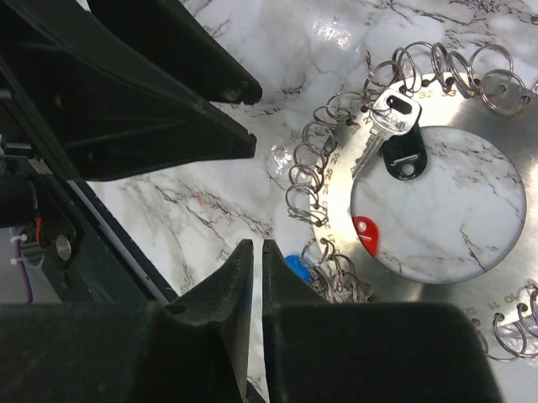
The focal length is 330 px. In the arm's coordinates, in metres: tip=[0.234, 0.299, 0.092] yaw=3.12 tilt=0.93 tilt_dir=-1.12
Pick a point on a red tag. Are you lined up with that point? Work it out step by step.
Red tag: pixel (366, 230)
Going straight down, the gripper lands at: (324, 224)
Error right in the image ≈ 0.027 m
Error up in the image ≈ -0.002 m
Image right, in the arm's axes = (cos(yaw), sin(yaw)) = (cos(3.12), sin(3.12)) = (-1.000, 0.022)
Image up, in the arm's axes = (-sin(yaw), cos(yaw)) = (-0.022, -1.000)
Move = error right × image right + error up × image up = 0.027 × (-1.000, 0.022) + (-0.002) × (-0.022, -1.000) = (-0.027, 0.003) m
Target = tip + move = (0.234, 0.299) + (-0.027, 0.003) = (0.207, 0.302) m
Length of the move = √((-0.027)² + 0.003²) = 0.027 m
Lined up (within 0.02 m)? 0.027 ≥ 0.02, so no
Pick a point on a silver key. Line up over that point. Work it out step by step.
Silver key: pixel (391, 122)
Going straight down, the gripper lands at: (324, 224)
Error right in the image ≈ 0.042 m
Error up in the image ≈ 0.062 m
Image right, in the arm's axes = (cos(yaw), sin(yaw)) = (cos(3.12), sin(3.12)) = (-1.000, 0.022)
Image up, in the arm's axes = (-sin(yaw), cos(yaw)) = (-0.022, -1.000)
Move = error right × image right + error up × image up = 0.042 × (-1.000, 0.022) + 0.062 × (-0.022, -1.000) = (-0.043, -0.061) m
Target = tip + move = (0.234, 0.299) + (-0.043, -0.061) = (0.191, 0.238) m
Length of the move = √((-0.043)² + (-0.061)²) = 0.075 m
Lined up to begin with (within 0.02 m)? 0.075 ≥ 0.02, so no
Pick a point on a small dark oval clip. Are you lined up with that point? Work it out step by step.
Small dark oval clip: pixel (404, 151)
Going straight down, the gripper lands at: (324, 224)
Error right in the image ≈ 0.050 m
Error up in the image ≈ 0.044 m
Image right, in the arm's axes = (cos(yaw), sin(yaw)) = (cos(3.12), sin(3.12)) = (-1.000, 0.022)
Image up, in the arm's axes = (-sin(yaw), cos(yaw)) = (-0.022, -1.000)
Move = error right × image right + error up × image up = 0.050 × (-1.000, 0.022) + 0.044 × (-0.022, -1.000) = (-0.051, -0.043) m
Target = tip + move = (0.234, 0.299) + (-0.051, -0.043) = (0.183, 0.256) m
Length of the move = √((-0.051)² + (-0.043)²) = 0.067 m
Lined up (within 0.02 m)? 0.067 ≥ 0.02, so no
